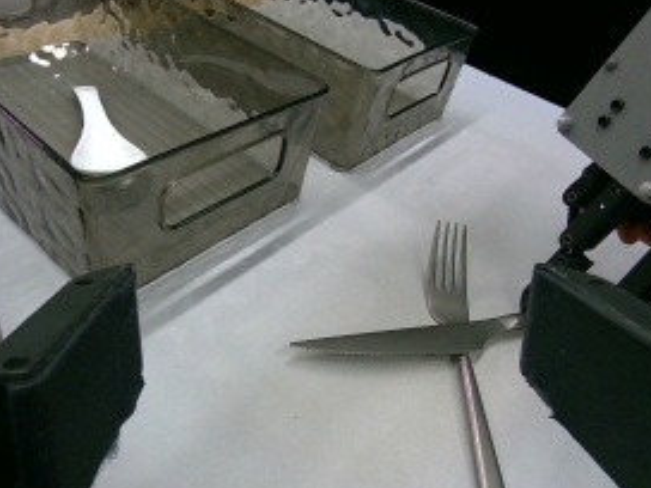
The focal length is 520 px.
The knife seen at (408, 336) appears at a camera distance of 0.267 metres.
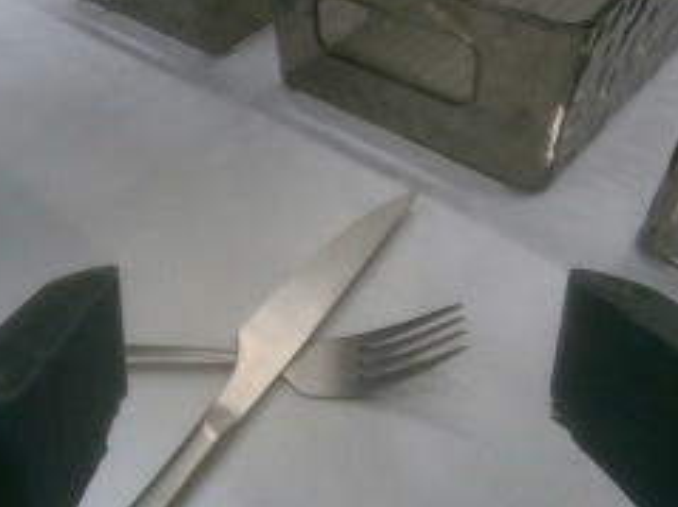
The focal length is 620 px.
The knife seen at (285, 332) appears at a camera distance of 0.219 metres.
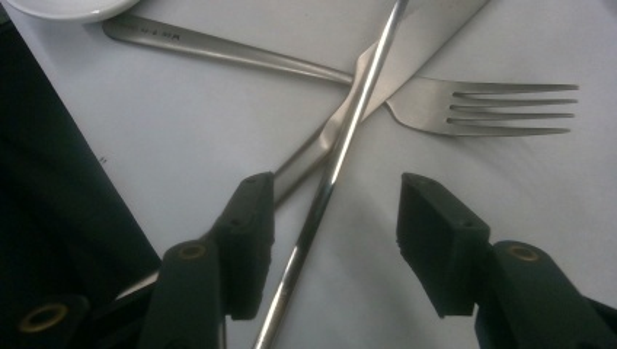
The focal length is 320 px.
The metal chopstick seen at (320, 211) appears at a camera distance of 0.130 metres.
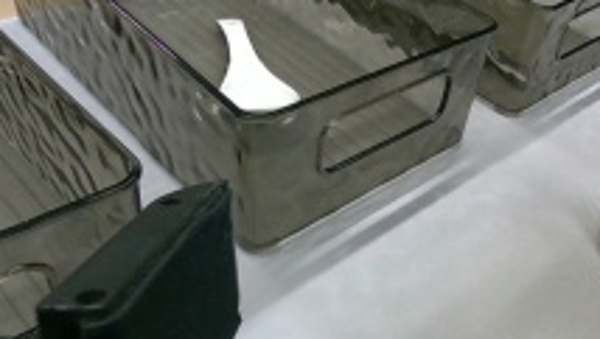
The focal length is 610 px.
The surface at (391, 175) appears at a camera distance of 0.312 metres.
